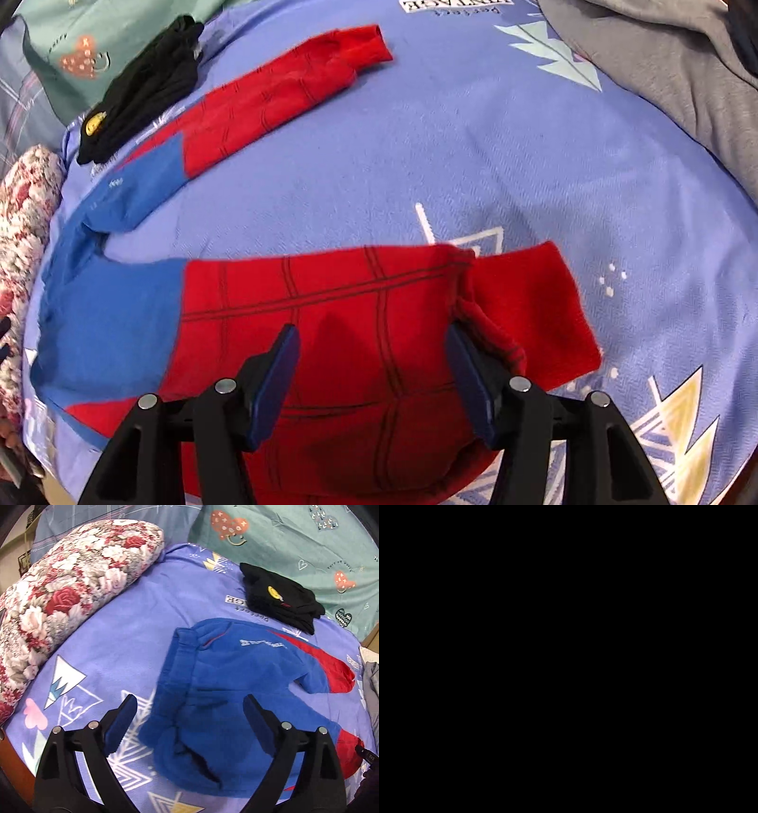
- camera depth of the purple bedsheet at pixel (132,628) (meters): 0.284
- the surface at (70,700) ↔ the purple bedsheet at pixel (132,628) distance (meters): 0.187
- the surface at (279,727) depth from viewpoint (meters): 0.065
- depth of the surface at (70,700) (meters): 0.170
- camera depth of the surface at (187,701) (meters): 0.188
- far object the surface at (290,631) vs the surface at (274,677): surface at (290,631)
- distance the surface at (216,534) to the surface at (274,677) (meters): 0.569
